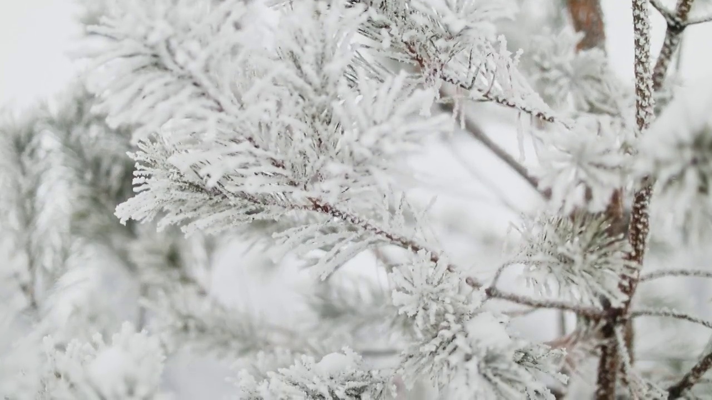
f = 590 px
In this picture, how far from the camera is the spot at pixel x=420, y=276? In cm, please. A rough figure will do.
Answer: That's 35 centimeters.
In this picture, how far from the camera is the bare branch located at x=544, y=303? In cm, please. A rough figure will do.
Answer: That's 42 centimeters.
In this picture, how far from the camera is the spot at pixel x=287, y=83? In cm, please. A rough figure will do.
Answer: That's 29 centimeters.
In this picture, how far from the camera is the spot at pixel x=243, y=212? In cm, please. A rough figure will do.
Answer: That's 35 centimeters.
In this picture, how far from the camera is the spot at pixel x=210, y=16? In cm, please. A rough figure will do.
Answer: That's 26 centimeters.
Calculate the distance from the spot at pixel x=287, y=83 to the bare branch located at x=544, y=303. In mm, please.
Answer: They're about 250 millimeters apart.
